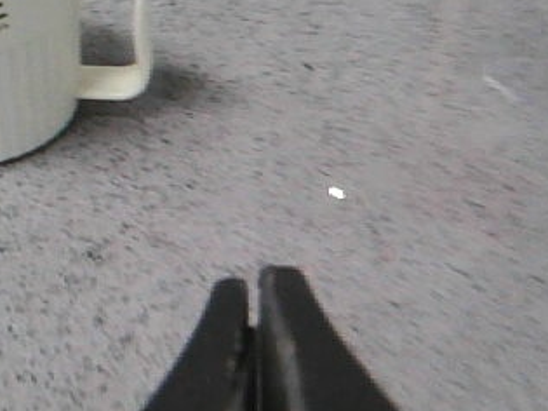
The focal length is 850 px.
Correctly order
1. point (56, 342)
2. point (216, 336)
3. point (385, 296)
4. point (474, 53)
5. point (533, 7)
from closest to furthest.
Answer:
point (216, 336) → point (56, 342) → point (385, 296) → point (474, 53) → point (533, 7)

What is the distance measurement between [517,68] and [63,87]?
20.2 cm

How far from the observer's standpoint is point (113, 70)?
336 mm

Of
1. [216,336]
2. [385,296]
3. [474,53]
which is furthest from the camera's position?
[474,53]

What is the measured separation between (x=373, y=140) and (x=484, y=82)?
0.067 m

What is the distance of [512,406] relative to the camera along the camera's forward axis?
0.901ft

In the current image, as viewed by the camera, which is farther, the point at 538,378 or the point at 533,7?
the point at 533,7

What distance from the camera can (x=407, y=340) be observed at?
0.939ft

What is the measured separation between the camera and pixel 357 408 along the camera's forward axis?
0.270 feet

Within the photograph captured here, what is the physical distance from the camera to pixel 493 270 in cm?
30.8

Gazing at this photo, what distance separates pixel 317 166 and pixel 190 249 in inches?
2.52

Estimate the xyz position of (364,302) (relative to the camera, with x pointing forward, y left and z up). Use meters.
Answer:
(0.294, -0.030, -0.032)

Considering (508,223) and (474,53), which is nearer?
(508,223)

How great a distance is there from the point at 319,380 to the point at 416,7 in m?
0.348

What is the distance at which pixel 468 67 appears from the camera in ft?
1.258

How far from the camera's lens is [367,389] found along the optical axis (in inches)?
3.39

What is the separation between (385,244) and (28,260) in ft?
0.407

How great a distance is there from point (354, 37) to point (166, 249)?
149mm

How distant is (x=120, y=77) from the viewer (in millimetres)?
334

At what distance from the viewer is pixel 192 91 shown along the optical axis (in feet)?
1.163

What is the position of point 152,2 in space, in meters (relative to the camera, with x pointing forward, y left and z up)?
(0.393, 0.057, 0.095)

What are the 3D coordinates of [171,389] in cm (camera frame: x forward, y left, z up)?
(8.7, 1.0, -1.8)
